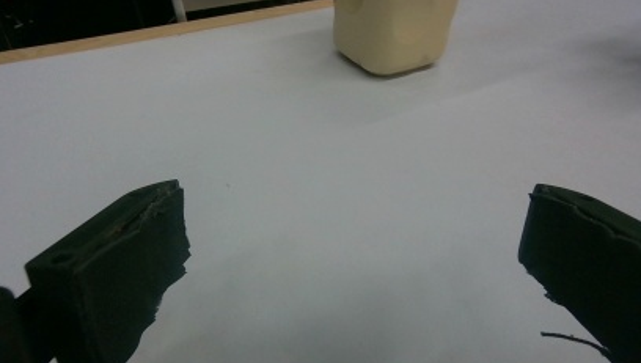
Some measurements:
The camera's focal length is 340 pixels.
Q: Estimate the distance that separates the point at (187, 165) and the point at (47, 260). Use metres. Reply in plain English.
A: Around 0.163 metres.
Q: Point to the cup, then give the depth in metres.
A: (396, 29), 0.259 metres
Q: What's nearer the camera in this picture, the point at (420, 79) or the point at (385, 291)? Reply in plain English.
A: That would be the point at (385, 291).
